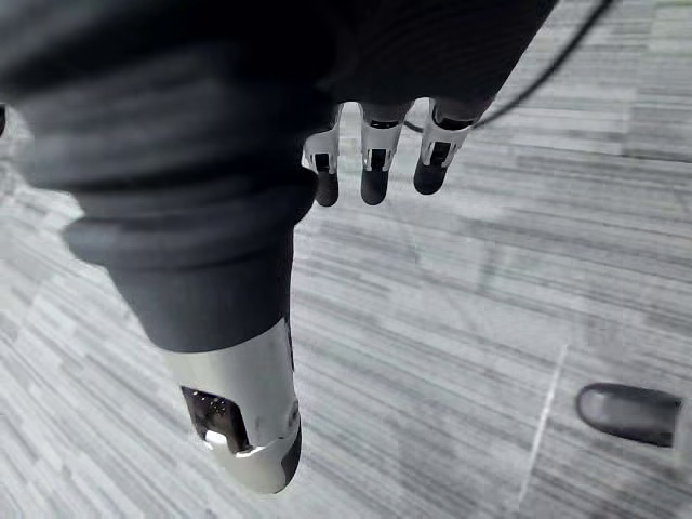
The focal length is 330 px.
range to the point at (x=39, y=209) - 1236 mm.
range to the point at (x=338, y=203) - 687 mm.
range to the point at (x=511, y=270) - 525 mm.
range to the point at (x=350, y=236) - 659 mm.
